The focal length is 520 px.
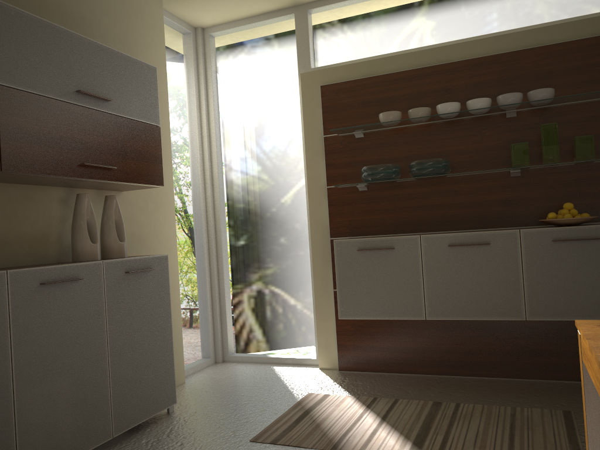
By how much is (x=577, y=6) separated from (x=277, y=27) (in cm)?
227

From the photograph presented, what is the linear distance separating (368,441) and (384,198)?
183cm

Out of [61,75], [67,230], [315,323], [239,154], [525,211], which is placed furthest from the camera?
[239,154]

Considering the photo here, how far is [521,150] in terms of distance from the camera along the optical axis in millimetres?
3363

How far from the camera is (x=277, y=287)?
14.6 ft

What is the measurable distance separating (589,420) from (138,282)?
242 centimetres

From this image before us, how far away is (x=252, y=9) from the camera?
4.35m

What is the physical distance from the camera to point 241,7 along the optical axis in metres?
4.31

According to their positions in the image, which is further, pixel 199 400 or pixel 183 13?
pixel 183 13

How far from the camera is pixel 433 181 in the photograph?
149 inches

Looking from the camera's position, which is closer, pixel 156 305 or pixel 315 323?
pixel 156 305

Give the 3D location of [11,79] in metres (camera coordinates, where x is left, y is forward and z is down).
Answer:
(1.33, 2.39, -0.67)

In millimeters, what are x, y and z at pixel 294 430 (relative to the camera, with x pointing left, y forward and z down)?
(31, 2892, 1146)

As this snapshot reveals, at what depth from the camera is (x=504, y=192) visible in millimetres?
3597

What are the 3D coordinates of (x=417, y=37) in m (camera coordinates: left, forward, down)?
(-0.90, 3.97, -1.43)

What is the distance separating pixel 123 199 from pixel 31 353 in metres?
1.36

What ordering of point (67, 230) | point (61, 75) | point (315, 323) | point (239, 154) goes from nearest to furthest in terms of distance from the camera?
point (61, 75), point (67, 230), point (315, 323), point (239, 154)

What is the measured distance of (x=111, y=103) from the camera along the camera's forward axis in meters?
2.98

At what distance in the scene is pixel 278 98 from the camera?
4.43m

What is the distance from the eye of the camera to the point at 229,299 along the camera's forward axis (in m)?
4.63

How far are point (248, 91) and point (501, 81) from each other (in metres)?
2.08

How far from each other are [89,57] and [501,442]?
9.66 ft

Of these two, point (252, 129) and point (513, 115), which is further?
point (252, 129)
